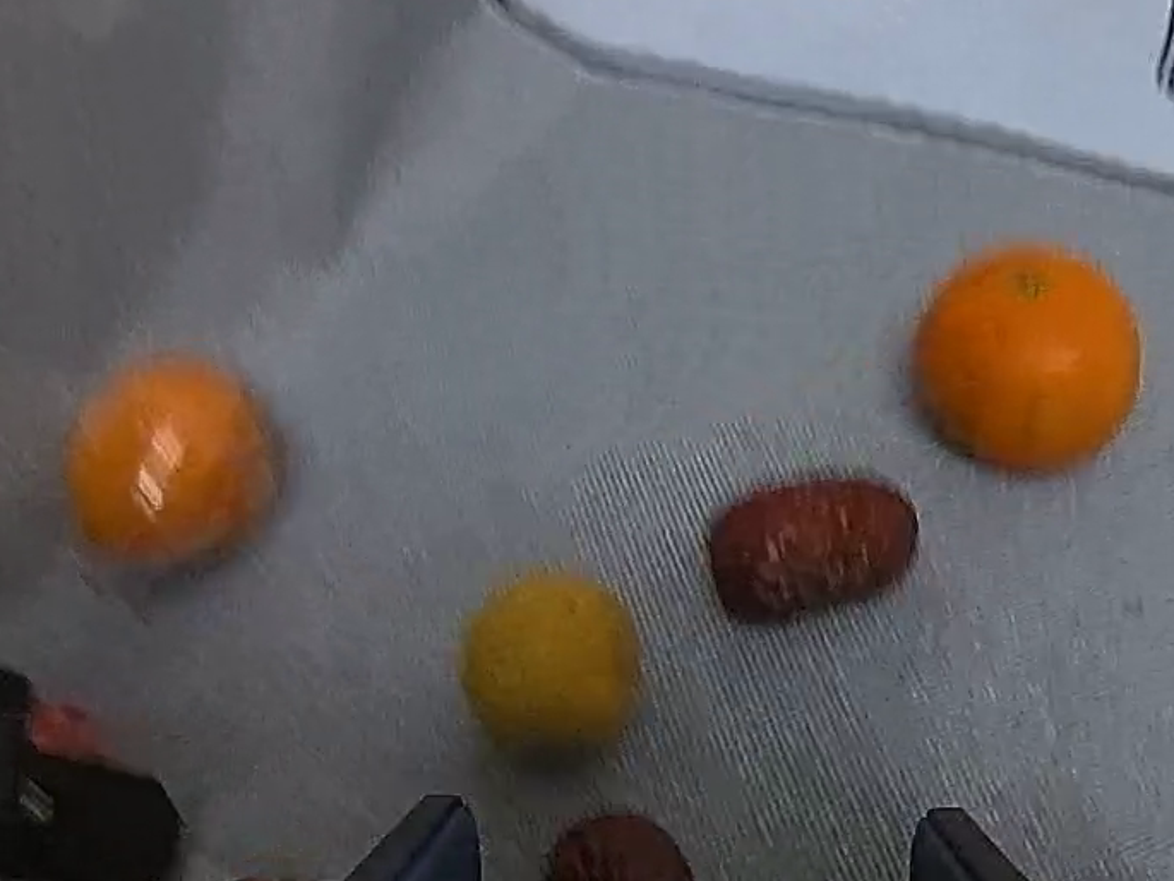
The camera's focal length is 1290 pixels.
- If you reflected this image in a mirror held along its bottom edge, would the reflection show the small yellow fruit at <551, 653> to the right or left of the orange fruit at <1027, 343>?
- left
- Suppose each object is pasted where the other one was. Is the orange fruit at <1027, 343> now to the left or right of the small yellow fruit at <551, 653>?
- left
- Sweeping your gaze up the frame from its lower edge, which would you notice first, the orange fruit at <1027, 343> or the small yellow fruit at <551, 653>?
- the small yellow fruit
